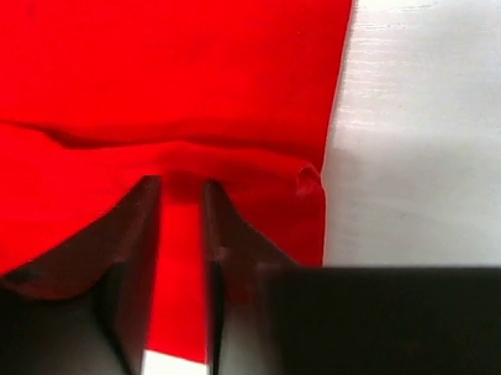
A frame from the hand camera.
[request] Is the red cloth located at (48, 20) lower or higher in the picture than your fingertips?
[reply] In the picture, the red cloth located at (48, 20) appears higher than the fingertips.
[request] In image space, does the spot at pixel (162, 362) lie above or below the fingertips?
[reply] The spot at pixel (162, 362) appears below the fingertips in the image.
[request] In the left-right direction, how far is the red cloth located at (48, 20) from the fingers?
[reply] It comes to 5.0 cm left.
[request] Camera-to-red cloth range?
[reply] It's about 17.9 cm away.
